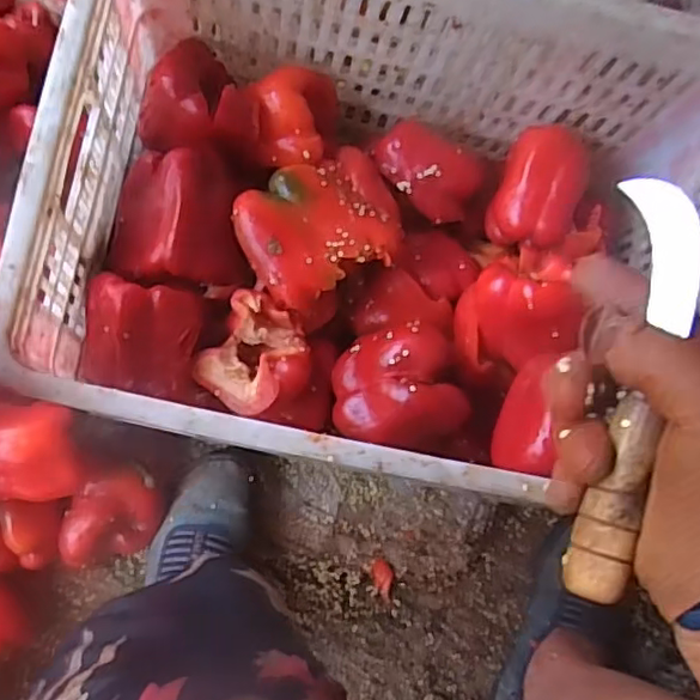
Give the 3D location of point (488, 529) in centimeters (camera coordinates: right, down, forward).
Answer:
(14.2, 18.6, 75.6)

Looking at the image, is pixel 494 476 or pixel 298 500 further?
pixel 298 500

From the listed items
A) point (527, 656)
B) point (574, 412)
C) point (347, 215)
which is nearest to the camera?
point (574, 412)

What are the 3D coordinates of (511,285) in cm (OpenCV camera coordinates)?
(12.8, -5.1, 60.4)

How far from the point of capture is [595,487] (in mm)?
310

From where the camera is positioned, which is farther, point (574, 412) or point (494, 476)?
point (494, 476)

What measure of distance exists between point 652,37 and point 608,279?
0.996 feet

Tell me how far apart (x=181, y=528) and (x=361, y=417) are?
222 mm

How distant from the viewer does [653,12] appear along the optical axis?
0.551m

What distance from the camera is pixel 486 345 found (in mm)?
640

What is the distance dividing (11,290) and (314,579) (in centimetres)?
41.7

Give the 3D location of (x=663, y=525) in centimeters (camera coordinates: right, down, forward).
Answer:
(12.1, 6.9, 28.9)

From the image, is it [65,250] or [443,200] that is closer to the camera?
[65,250]

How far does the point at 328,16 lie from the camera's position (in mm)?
592

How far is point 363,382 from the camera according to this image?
591mm

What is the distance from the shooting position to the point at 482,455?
0.639 metres

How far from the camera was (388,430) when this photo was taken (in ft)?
1.909

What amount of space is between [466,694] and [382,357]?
37.8 cm

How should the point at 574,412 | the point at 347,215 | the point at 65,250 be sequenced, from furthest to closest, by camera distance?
the point at 347,215, the point at 65,250, the point at 574,412

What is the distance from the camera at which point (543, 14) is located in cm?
54.6

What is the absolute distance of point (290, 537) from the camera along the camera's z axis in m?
0.711

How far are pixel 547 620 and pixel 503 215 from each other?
1.235 ft

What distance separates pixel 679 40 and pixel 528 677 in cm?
54.1
